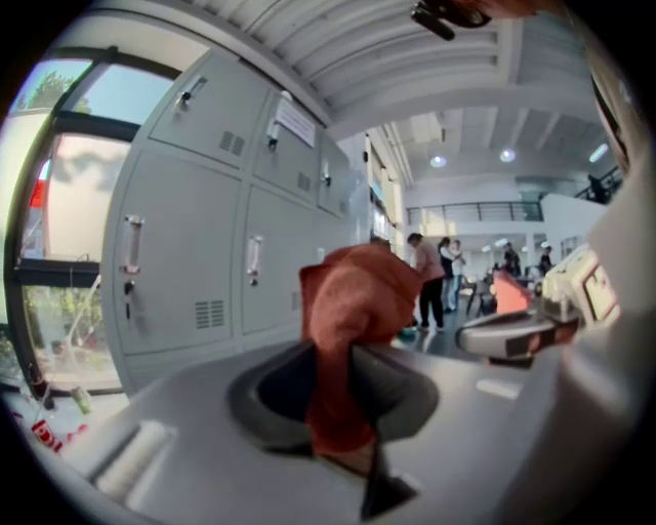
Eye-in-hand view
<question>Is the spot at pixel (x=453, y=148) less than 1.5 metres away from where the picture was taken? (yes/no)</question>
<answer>No.</answer>
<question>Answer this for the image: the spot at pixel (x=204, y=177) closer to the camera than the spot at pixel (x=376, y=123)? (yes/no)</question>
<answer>Yes.</answer>
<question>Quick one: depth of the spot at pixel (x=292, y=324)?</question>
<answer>0.51 metres.</answer>
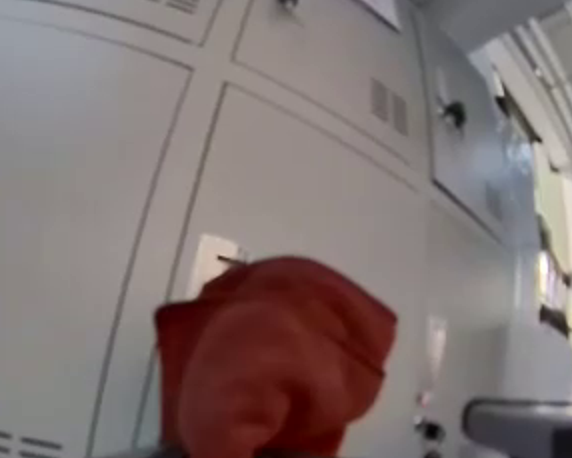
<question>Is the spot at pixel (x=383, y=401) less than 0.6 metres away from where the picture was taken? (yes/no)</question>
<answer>Yes.</answer>
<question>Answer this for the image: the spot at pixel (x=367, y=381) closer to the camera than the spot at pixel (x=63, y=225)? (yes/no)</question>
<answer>Yes.</answer>
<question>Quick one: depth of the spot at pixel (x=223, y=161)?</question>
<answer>0.24 metres.</answer>
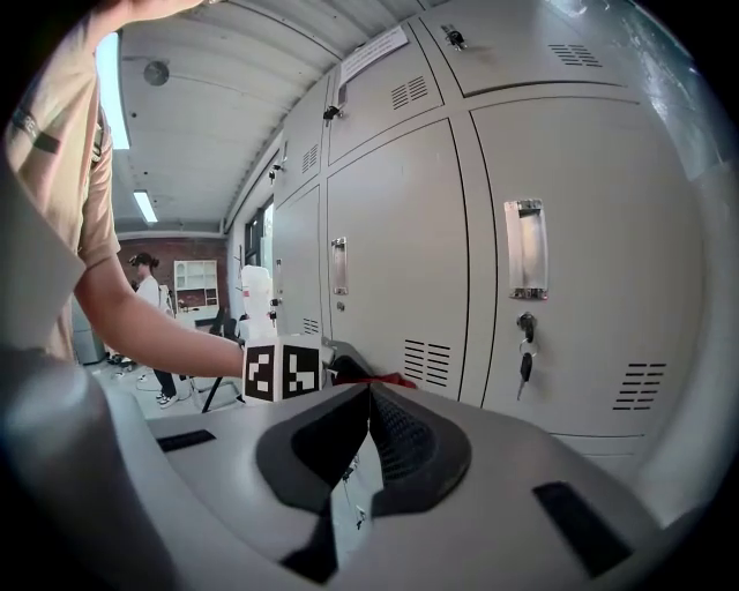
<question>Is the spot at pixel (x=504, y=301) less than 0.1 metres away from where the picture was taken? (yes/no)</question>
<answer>No.</answer>
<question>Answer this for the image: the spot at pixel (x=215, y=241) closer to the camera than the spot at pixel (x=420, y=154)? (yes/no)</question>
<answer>No.</answer>
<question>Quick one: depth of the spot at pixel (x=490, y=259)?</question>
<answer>0.17 metres.</answer>
